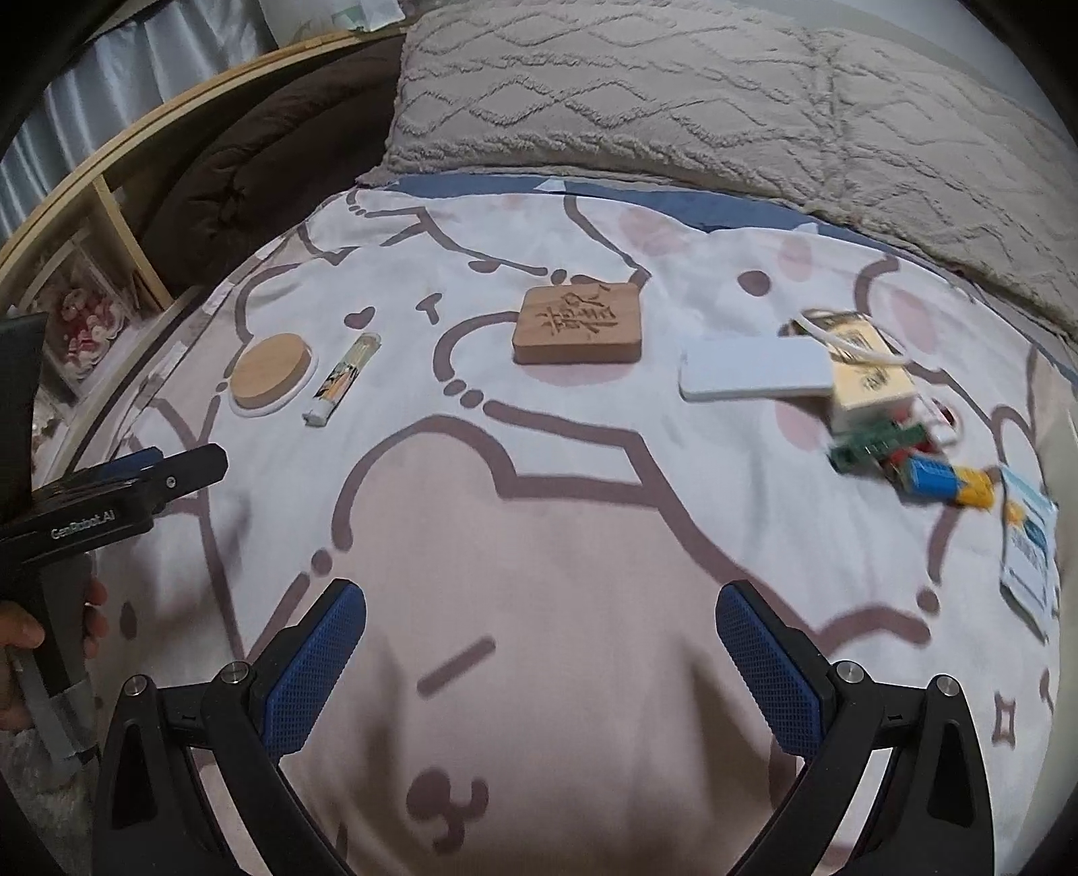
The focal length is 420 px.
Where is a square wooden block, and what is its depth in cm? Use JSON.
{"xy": [571, 323], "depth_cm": 23.3}
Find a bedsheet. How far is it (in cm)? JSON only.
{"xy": [540, 701], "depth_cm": 13.3}
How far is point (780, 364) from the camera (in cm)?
18.4
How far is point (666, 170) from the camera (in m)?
0.40
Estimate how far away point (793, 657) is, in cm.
6.9
